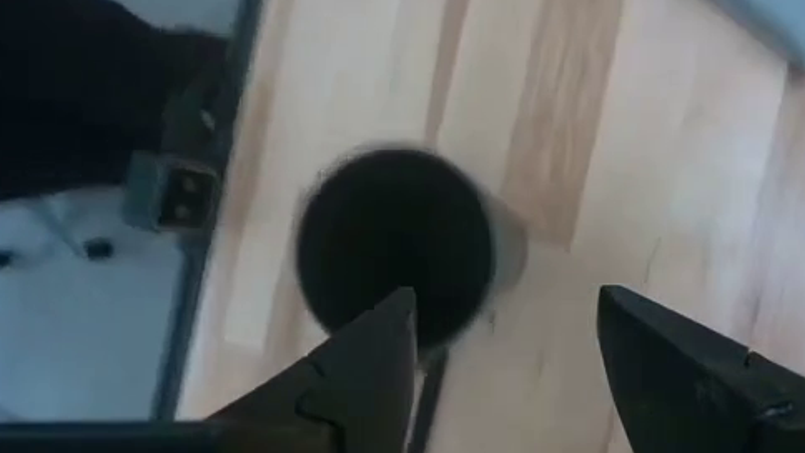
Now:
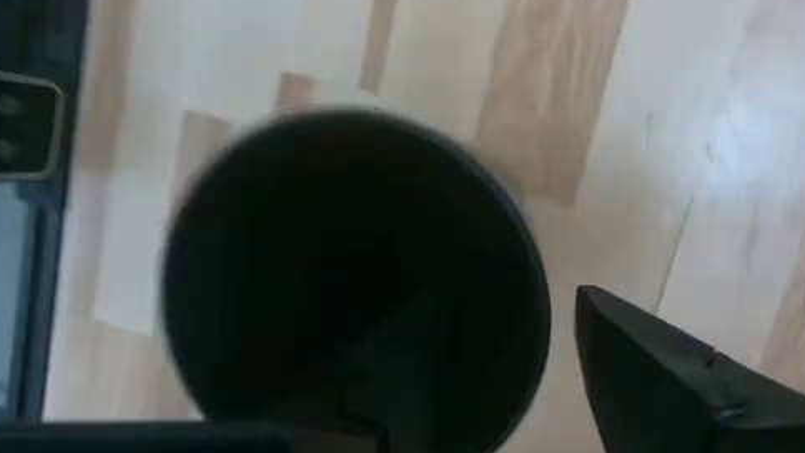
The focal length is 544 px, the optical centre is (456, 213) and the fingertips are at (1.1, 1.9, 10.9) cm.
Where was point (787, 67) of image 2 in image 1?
[717, 144]
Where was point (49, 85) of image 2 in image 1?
[211, 173]
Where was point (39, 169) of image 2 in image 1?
[199, 226]
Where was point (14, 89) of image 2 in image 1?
[192, 175]
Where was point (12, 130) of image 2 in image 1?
[189, 200]
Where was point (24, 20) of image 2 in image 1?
[201, 132]
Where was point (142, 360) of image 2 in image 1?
[253, 373]
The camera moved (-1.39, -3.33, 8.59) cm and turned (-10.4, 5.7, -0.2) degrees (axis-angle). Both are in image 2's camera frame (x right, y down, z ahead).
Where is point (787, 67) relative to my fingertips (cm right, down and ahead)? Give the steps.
In image 1: (717, 144)
Lens distortion: small
Corrected for the turn = (717, 144) rotated by (10.4, -5.7, 0.2) degrees = (662, 46)
Shift in x = 662 - 787 = -125 px
Pixels from centre = 662 - 456 = 206 px
Depth = (focal length · move right - pixels from centre · move ahead) / shift = (544 · (-1.39) - 206 · 8.59) / (-125) = (-756.16 - 1769.54) / (-125) = -2525.7 / (-125) = 20.2 cm
Right of the camera = (x - centre x) · depth / focal length = (787 - 456) · 20.2 / 544 = 12.3 cm
Down from the camera = (y - centre y) · depth / focal length = (67 - 213) · 20.2 / 544 = -5.4 cm
Offset = (right, down, depth) - fingertips = (12.3, -5.4, 20.2) - (1.1, 1.9, 10.9) = (11.2, -7.3, 9.3) cm
Is that point where the fingertips would close? no
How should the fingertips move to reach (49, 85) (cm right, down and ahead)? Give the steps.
In image 1: (211, 173)
Lens distortion: small
Corrected for the turn = (211, 173) rotated by (10.4, -5.7, 0.2) degrees = (134, 65)
Shift in x = 134 - 49 = 85 px
Pixels from centre = 134 - 456 = -322 px
Depth = (focal length · move right - pixels from centre · move ahead) / shift = (544 · (-1.39) - (-322) · 8.59) / 85 = (-756.16 - (-2765.98)) / 85 = 2009.82 / 85 = 23.6 cm
Right of the camera ≈ -17.9 cm
Down from the camera ≈ -5.6 cm
Offset = (right, down, depth) - fingertips = (-17.9, -5.6, 23.6) - (1.1, 1.9, 10.9) = (-19.0, -7.5, 12.7) cm
Is that point where the fingertips would close? no
